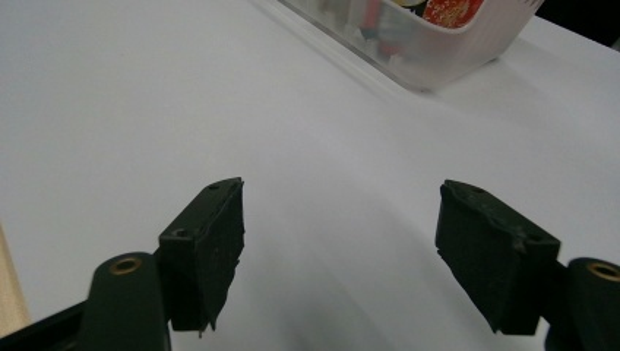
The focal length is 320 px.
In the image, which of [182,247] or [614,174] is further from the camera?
[614,174]

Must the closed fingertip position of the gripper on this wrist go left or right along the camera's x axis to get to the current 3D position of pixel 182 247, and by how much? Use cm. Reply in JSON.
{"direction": "left", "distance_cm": 3.5}

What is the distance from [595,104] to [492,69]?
0.084 m

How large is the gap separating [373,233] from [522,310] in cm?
8.6

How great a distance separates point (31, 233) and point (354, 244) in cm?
14.4

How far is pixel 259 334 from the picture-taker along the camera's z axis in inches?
4.82

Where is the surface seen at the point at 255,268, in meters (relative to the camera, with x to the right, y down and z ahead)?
(-0.024, 0.041, 0.139)

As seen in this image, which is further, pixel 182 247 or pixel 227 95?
pixel 227 95

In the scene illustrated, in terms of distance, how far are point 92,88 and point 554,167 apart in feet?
0.985

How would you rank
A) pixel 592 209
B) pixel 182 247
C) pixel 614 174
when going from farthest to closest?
pixel 614 174 > pixel 592 209 > pixel 182 247

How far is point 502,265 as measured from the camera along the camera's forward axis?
73 millimetres

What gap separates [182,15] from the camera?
0.273 meters

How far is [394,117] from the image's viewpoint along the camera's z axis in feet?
0.705

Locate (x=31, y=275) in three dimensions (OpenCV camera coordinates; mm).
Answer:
(-112, 40, 127)

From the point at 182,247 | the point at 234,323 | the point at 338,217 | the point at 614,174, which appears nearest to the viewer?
the point at 182,247

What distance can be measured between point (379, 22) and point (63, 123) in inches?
8.34

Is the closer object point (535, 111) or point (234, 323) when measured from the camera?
point (234, 323)

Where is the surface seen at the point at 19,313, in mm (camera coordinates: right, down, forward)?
(-108, 52, 118)

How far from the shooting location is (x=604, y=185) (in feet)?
0.645

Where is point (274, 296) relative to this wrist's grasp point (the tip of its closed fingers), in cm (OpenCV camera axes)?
(-2.4, 4.4, 2.0)

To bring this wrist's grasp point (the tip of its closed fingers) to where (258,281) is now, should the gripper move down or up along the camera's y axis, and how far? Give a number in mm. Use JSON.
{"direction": "down", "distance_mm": 39}

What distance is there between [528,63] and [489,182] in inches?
6.80

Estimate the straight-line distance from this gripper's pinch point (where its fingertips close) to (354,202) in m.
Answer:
0.057

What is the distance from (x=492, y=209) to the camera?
0.266 ft

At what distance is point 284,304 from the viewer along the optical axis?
0.131 m

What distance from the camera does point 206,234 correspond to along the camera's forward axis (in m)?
0.070

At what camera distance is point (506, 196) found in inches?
7.13
